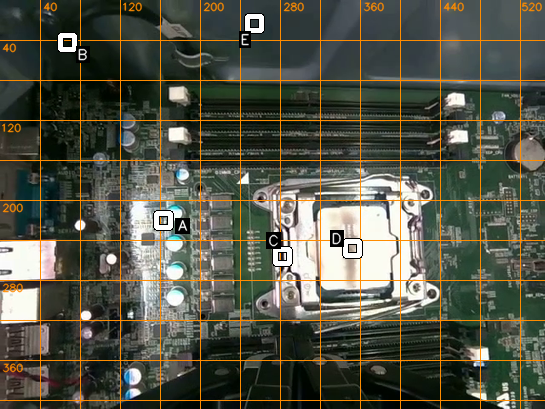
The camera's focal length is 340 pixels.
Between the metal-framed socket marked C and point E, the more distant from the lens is the metal-framed socket marked C.
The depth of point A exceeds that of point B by 4.2 cm.
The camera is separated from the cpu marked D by 17.9 cm.
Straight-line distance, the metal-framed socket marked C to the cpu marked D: 3.8 cm.
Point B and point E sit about 7.6 cm from each other.
